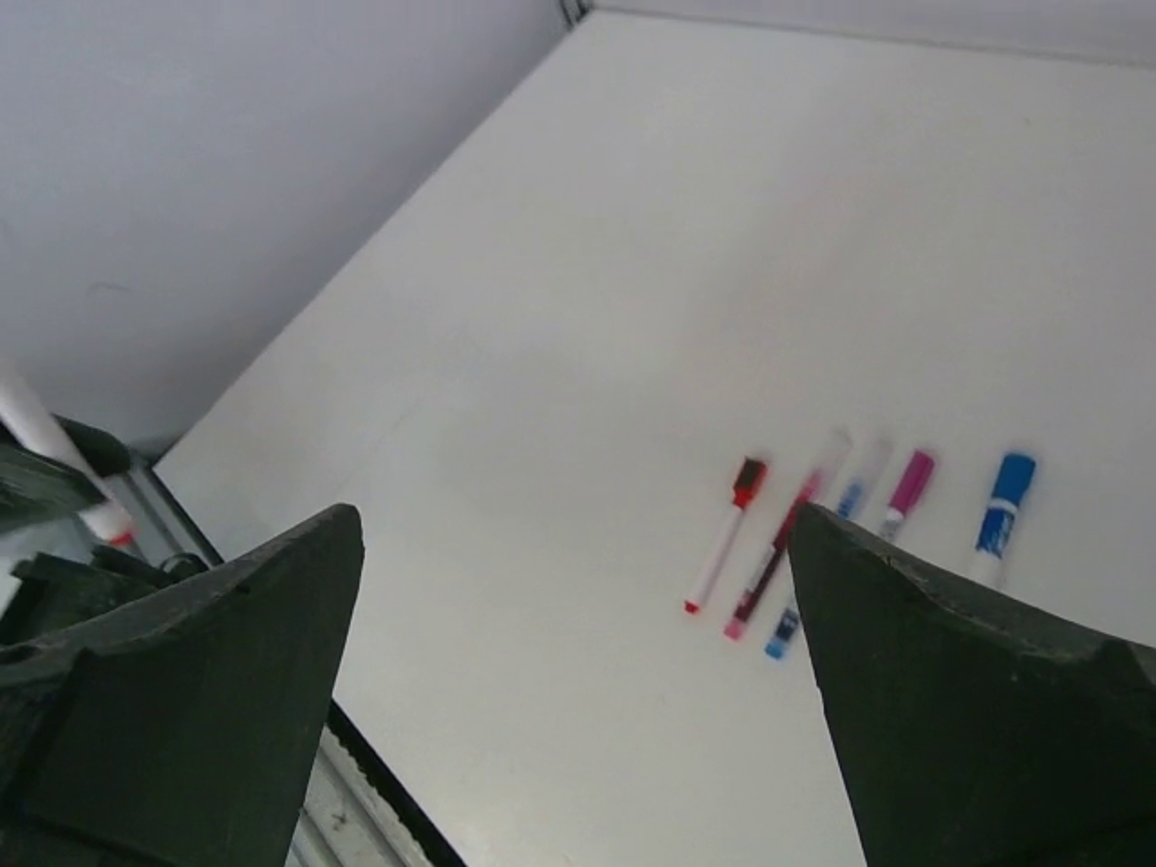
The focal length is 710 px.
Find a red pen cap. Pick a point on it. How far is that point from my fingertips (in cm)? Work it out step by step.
Where the fingertips would meet: at (574, 513), depth ~ 14.9 cm
Red pen cap: at (752, 474), depth ~ 44.1 cm
Ahead = object depth - fingertip depth = 44.1 - 14.9 = 29.2 cm
Right of the fingertips ~ 10.7 cm
Down from the fingertips ~ 0.9 cm
Total distance = sqrt(ahead**2 + right**2 + down**2) = sqrt(29.2**2 + 10.7**2 + 0.9**2) = 31.1 cm
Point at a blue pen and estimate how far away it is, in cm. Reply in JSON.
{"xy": [857, 492], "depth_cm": 41.7}
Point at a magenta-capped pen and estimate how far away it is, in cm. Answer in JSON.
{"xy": [922, 465], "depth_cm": 40.7}
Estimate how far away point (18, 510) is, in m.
0.201
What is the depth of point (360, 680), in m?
0.481
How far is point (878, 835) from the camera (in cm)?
10.6
